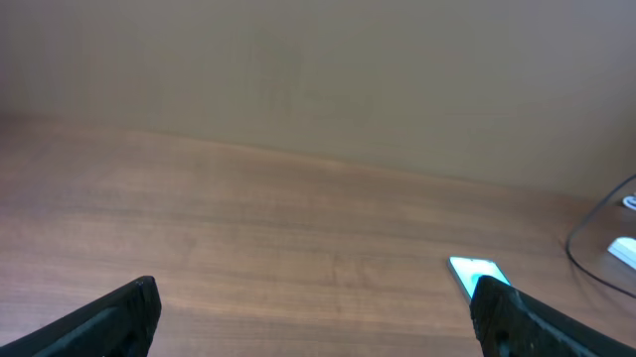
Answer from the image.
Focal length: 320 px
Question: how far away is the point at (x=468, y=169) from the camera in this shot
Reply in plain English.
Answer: It's 689 millimeters away.

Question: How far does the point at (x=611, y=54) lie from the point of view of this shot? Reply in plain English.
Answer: The point at (x=611, y=54) sits about 584 millimeters away.

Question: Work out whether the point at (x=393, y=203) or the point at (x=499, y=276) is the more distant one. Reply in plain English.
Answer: Farther: the point at (x=393, y=203)

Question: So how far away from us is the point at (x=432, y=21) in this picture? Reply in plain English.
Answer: I'd say 544 millimeters.

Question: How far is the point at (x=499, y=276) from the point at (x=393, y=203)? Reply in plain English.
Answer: Close to 191 millimeters.

